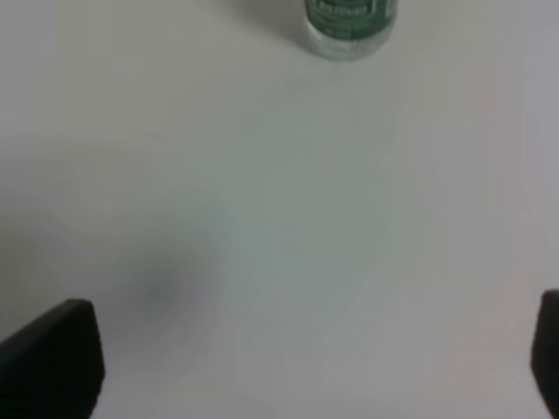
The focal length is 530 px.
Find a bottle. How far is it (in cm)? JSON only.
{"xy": [348, 30], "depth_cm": 28.7}
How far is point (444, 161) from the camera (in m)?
0.297
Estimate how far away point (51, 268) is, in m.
0.293
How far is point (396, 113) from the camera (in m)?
0.310
